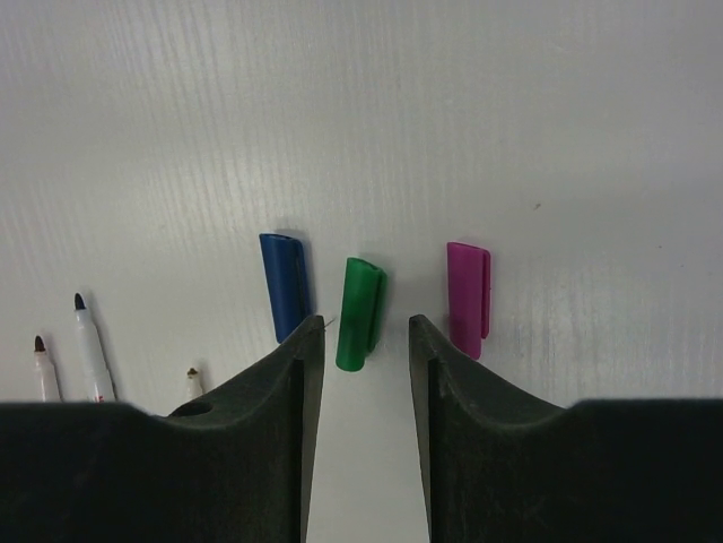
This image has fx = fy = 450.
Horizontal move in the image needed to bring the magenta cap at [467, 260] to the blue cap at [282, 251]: left.
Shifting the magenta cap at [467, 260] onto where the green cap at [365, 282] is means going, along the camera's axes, 0.034 metres left, 0.007 metres down and 0.009 metres forward.
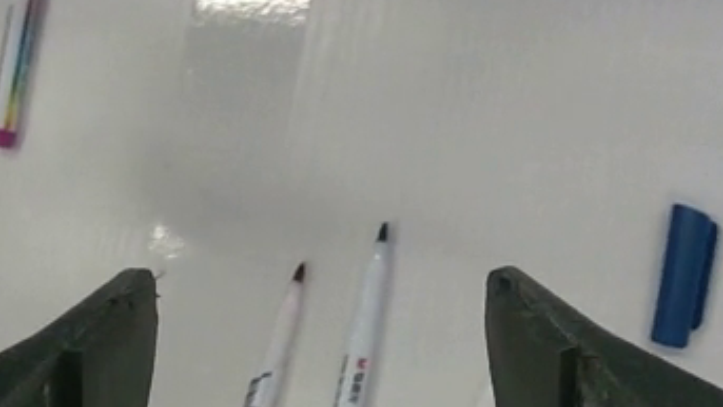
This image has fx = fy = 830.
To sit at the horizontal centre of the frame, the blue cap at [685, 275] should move left.
